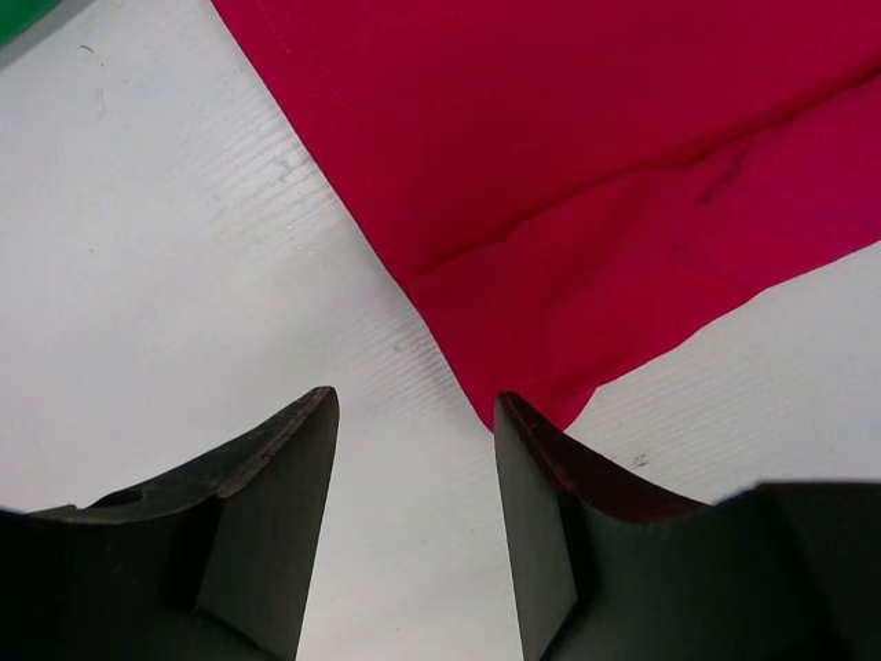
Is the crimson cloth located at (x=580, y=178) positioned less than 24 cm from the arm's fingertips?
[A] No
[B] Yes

[B] Yes

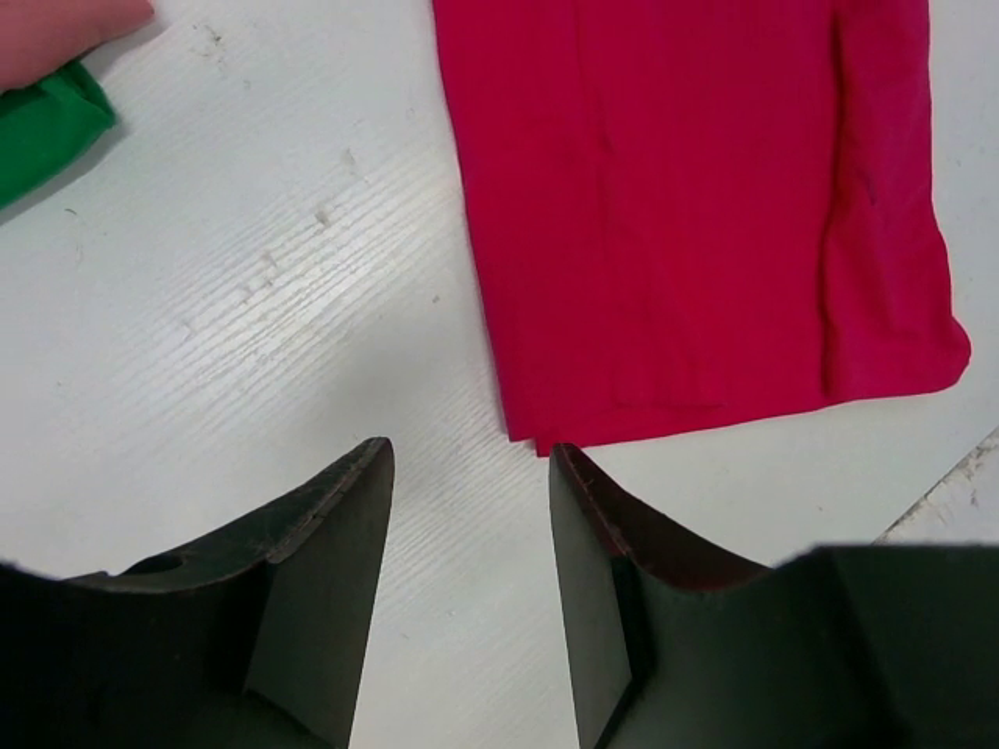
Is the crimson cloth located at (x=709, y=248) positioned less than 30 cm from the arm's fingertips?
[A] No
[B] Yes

[B] Yes

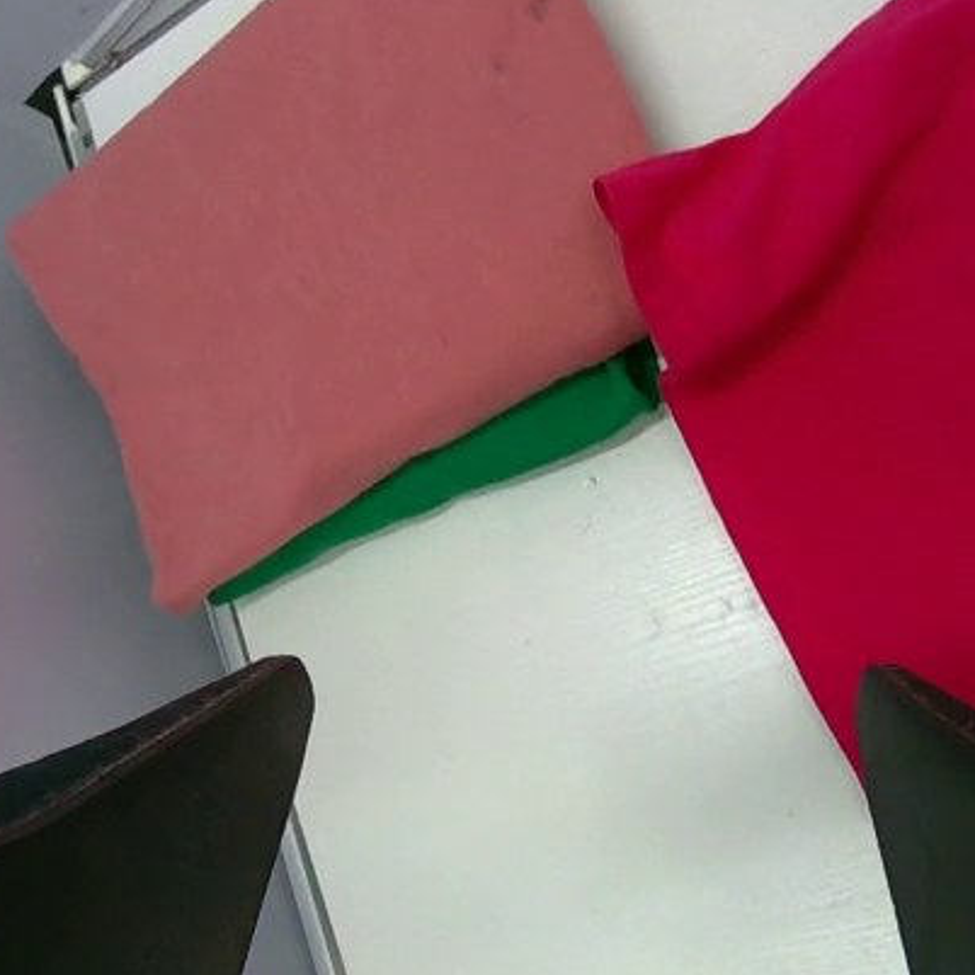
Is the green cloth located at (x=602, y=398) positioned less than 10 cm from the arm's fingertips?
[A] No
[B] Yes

[A] No

